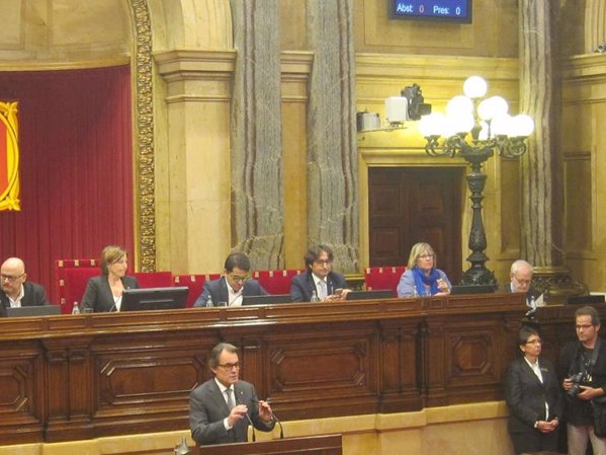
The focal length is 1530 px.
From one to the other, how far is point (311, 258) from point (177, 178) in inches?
77.4

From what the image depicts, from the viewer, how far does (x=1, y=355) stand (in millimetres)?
8560

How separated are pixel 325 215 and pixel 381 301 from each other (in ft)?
8.34

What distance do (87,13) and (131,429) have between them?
15.2 feet

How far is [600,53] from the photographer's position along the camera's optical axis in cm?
1307

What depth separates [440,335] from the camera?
33.2 feet

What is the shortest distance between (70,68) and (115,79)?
0.39 m

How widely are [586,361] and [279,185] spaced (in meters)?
3.16

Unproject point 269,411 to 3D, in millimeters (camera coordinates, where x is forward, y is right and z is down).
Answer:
(8239, -180, 998)

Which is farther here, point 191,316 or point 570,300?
point 570,300

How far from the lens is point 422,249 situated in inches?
437

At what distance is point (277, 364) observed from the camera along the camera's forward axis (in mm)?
9525

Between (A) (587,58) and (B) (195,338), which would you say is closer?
(B) (195,338)

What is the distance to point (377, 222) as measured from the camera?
13142mm

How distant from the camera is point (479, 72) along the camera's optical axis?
13358mm

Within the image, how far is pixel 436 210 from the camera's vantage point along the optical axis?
1347 cm

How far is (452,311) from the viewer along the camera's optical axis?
10180 millimetres

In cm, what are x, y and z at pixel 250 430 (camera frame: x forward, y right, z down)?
(837, -29, 111)

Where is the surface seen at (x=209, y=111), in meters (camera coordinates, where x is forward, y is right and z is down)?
(12.00, -0.73, -0.90)

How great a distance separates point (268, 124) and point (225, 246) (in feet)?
3.39
